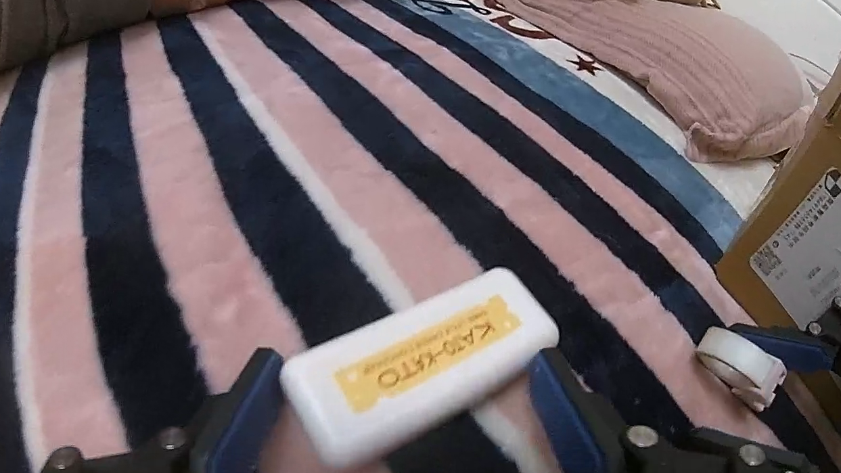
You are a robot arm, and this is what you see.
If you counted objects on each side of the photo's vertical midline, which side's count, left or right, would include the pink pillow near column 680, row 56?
right
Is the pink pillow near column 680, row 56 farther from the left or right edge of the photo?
left
